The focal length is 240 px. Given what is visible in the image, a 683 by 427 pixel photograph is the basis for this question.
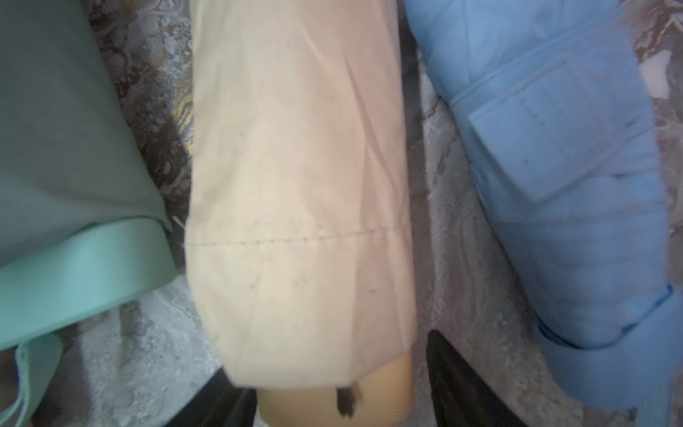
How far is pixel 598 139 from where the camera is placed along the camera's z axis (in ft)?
0.214

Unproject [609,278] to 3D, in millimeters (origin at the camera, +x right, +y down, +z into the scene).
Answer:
(82, 20, 73)

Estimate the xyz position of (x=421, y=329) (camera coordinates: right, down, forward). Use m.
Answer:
(0.036, 0.050, 0.108)

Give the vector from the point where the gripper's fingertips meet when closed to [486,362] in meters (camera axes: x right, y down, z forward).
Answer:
(0.065, 0.014, 0.014)

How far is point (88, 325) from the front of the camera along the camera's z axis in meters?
0.102

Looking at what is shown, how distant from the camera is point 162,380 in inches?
4.08

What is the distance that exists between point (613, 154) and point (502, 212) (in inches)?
1.19

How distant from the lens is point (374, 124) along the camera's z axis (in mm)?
62

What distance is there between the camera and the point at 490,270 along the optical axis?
109mm

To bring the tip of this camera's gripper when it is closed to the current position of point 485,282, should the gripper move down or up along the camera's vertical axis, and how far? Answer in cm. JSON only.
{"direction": "up", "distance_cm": 2.0}

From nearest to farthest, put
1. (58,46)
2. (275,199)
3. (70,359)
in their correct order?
(275,199) < (58,46) < (70,359)

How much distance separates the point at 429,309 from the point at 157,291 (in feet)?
0.392

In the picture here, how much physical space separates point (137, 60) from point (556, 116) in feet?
0.507

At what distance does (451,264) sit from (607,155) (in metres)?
0.061

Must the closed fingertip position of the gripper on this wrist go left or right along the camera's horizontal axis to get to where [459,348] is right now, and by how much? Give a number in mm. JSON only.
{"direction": "right", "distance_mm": 53}

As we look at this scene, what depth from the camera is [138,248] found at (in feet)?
0.249

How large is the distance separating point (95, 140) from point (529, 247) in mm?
142

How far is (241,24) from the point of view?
2.39 inches

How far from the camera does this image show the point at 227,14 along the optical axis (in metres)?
0.062

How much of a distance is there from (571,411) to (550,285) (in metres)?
0.083

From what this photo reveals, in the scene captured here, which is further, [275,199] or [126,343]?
[126,343]

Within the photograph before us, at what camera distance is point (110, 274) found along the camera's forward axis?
71mm

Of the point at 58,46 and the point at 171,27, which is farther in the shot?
the point at 171,27

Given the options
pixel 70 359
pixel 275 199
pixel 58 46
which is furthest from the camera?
pixel 70 359

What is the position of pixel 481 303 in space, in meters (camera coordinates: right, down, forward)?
(0.063, 0.040, 0.109)

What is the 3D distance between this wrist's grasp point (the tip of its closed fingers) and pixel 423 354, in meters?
0.040
